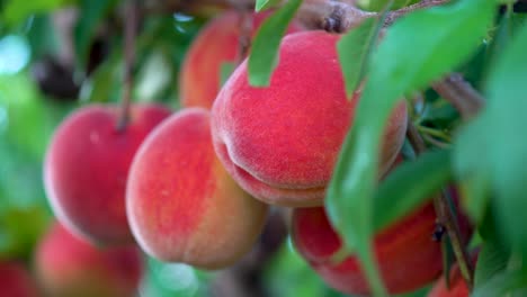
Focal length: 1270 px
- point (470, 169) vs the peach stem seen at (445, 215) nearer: point (470, 169)
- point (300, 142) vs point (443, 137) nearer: point (300, 142)
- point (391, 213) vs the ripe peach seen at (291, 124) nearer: point (391, 213)
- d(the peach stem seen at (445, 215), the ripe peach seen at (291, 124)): 9 cm
